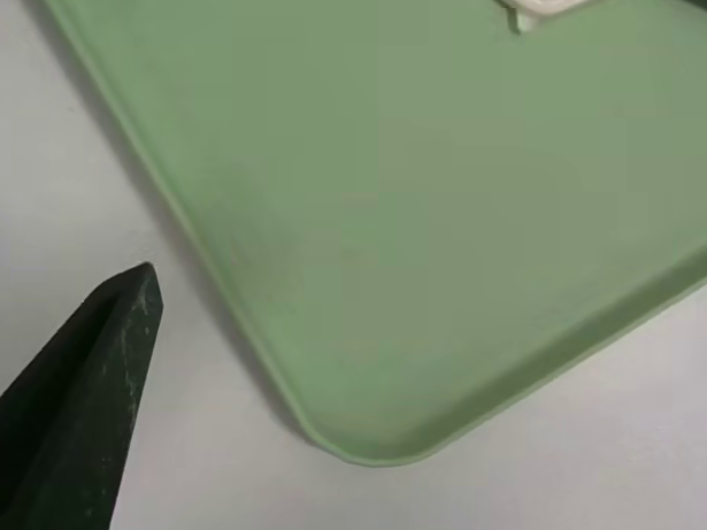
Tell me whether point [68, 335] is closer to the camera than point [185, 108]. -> Yes.
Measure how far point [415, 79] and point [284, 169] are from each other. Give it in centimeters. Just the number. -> 5.3
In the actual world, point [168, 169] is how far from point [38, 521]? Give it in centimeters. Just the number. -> 17.8
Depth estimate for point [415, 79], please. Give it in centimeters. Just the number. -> 25.2
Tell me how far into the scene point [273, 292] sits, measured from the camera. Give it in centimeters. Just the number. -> 24.8
